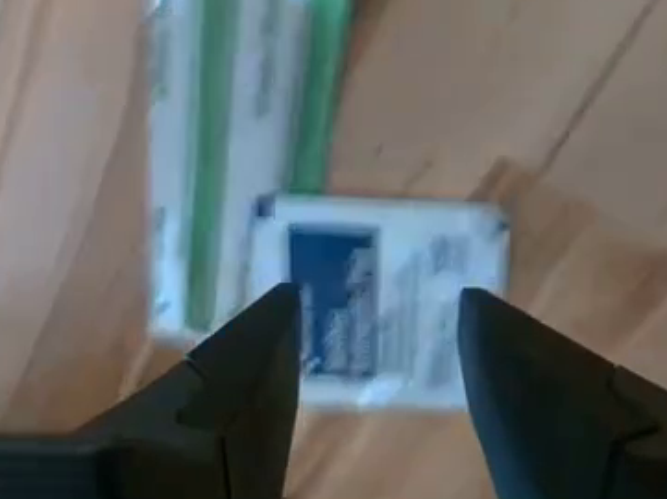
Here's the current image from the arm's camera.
Between the white square packet @ (385, 292) and the green-striped strip @ (235, 97), which has the smaller pixel column number, counting from the image's left edge: the green-striped strip @ (235, 97) or the white square packet @ (385, 292)?
A: the white square packet B: the green-striped strip
Answer: B: the green-striped strip
Which way, leftward or rightward in the camera's view, must the green-striped strip @ (235, 97) be slid to knock into the white square packet @ (385, 292)?
A: leftward B: rightward
Answer: B: rightward
